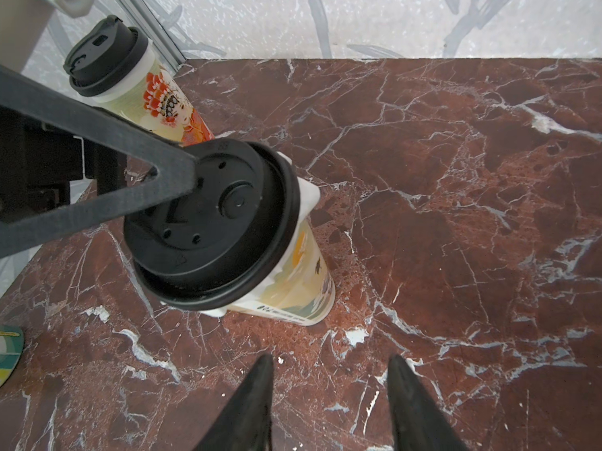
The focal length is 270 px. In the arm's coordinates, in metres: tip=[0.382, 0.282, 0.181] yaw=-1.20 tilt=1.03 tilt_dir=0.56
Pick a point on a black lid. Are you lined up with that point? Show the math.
Black lid: pixel (206, 242)
Spot straight below the gripper: (386, 379)
Offset right in the image ≈ -0.054 m
Offset up in the image ≈ 0.045 m
Image right, in the arm's axes = (cos(yaw), sin(yaw)) = (cos(-1.20), sin(-1.20)) = (0.362, -0.932)
Image up, in the arm's axes = (-sin(yaw), cos(yaw)) = (0.932, 0.362)
Move = offset right × image right + offset up × image up = -0.054 × (0.362, -0.932) + 0.045 × (0.932, 0.362) = (0.022, 0.067) m
Goal = tip + move = (0.382, 0.282) + (0.022, 0.067) = (0.404, 0.349) m
Length of the move = √(0.022² + 0.067²) = 0.071 m
Lined up (within 0.02 m)? 0.071 ≥ 0.02, so no
